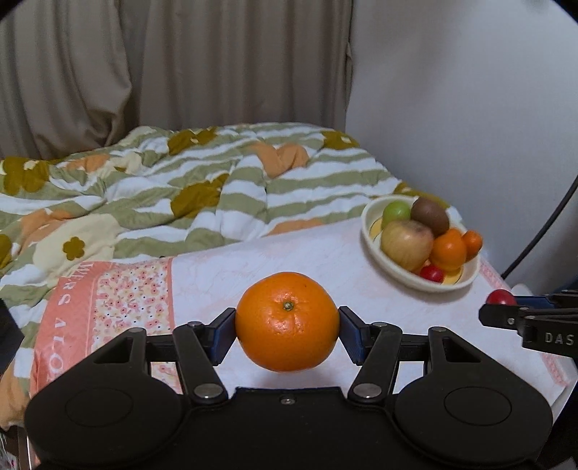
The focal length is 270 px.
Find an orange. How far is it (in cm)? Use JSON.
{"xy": [285, 319], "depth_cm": 12.5}
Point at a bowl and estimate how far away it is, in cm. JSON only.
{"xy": [372, 213], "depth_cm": 39.6}
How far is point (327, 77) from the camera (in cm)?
122.2
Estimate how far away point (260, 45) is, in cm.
101.3
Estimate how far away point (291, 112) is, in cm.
137.3
